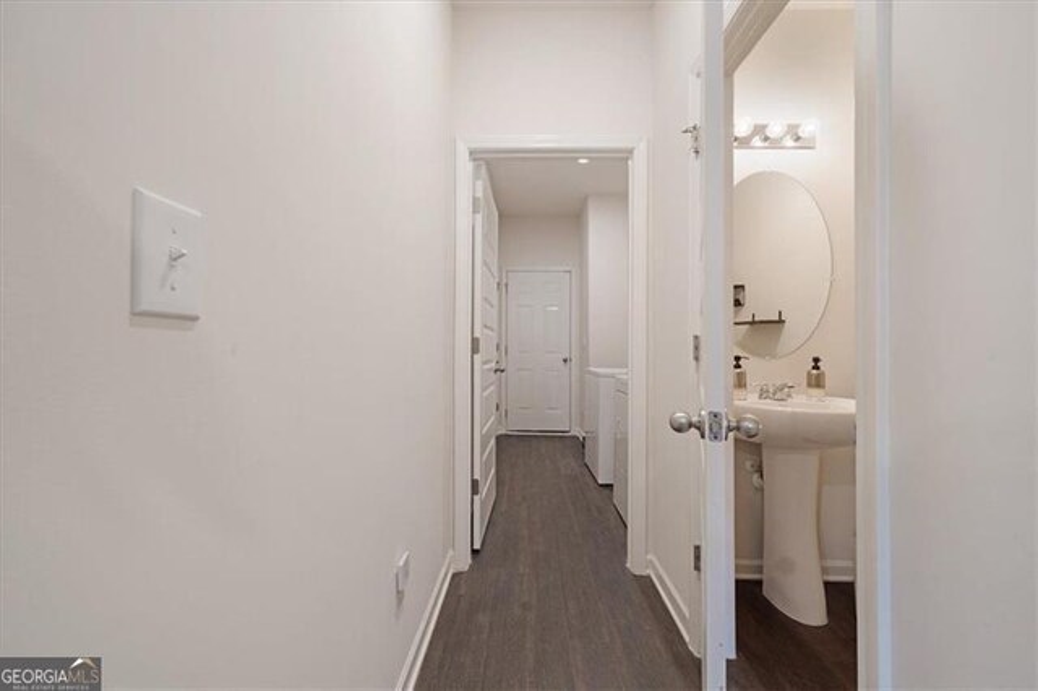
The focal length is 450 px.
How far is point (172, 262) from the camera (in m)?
0.480
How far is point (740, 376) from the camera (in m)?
2.131
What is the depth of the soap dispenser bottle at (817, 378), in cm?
206.4
